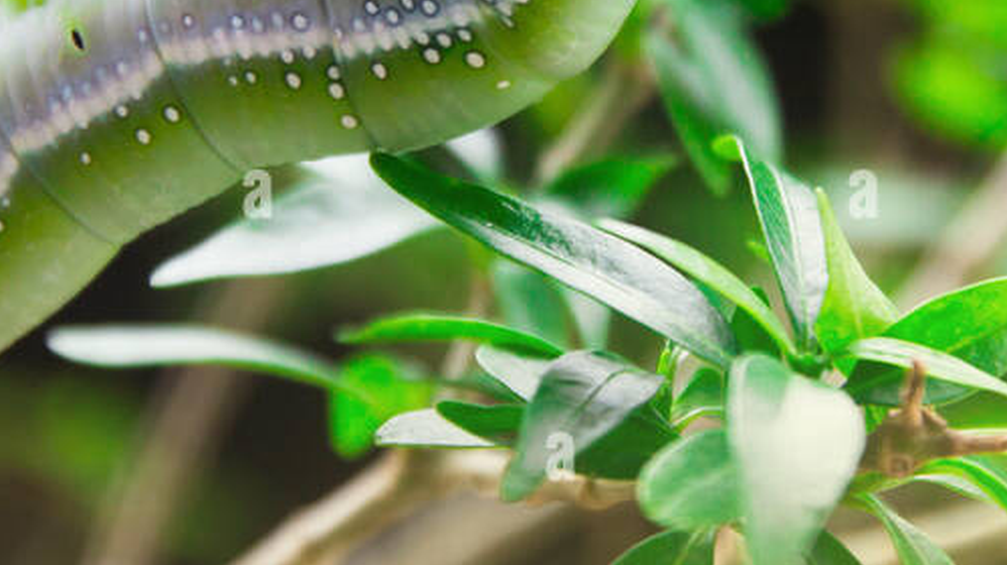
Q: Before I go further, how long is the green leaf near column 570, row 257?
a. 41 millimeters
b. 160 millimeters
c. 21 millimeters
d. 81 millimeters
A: c.
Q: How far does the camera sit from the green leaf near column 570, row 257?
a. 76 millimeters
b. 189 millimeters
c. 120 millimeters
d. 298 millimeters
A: c.
